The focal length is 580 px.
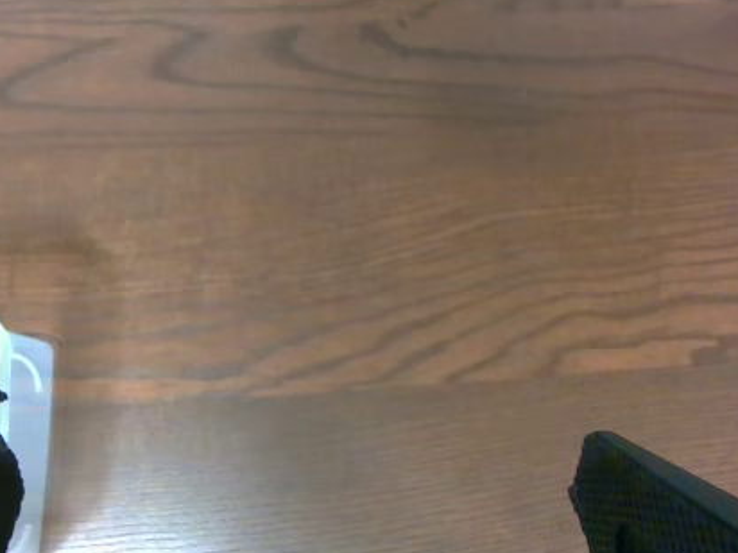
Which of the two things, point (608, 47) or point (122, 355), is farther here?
point (608, 47)

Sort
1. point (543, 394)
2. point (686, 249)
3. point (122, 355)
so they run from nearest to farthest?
point (122, 355) < point (543, 394) < point (686, 249)

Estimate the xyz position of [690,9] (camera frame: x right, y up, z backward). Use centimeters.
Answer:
(26.0, 21.8, -50.6)

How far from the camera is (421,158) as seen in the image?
0.457 metres

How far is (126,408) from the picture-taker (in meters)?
0.398

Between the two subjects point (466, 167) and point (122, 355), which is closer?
point (122, 355)

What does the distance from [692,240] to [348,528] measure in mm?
333

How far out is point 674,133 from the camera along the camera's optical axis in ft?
1.592

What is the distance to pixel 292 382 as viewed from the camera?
0.416 meters

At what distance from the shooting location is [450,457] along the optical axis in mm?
422

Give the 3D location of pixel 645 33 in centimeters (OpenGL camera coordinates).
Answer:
(22.2, 19.7, -49.7)

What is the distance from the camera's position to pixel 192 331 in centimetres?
41.3

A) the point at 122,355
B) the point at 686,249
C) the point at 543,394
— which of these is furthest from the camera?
the point at 686,249

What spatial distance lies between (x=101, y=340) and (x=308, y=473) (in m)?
0.178

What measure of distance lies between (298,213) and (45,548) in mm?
297

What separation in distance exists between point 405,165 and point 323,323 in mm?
137

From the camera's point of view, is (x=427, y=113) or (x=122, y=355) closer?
(x=122, y=355)

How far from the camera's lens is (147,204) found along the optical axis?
1.393 ft

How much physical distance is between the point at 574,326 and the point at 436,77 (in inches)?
8.58

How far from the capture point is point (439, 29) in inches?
18.78

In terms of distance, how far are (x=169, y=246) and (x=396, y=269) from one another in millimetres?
171

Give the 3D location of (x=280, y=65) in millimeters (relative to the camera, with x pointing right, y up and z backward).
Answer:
(-71, 169, -456)

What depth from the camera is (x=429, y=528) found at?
0.412 m
